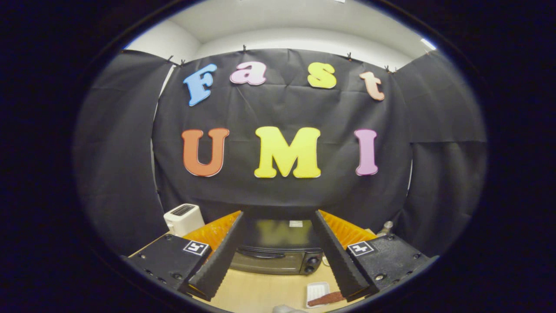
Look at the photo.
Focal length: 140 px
Guess how far the toaster at <184, 218> is from the lens. Measure in inches. Reply in plain English.

Roughly 18.2 inches from the viewpoint.

In this photo, does the oven at <278, 254> lie less than 5 inches from the point the shot was taken from?

No

Does point <270, 81> fall at a range of less than 12 inches from the camera?

No

What depth does the camera see point <283, 69> at? Measure in inches. Reply in plain English.

About 28.0 inches.

Find the depth of point <303, 126>. Measure in inches. Reply in plain English.

Approximately 29.1 inches.

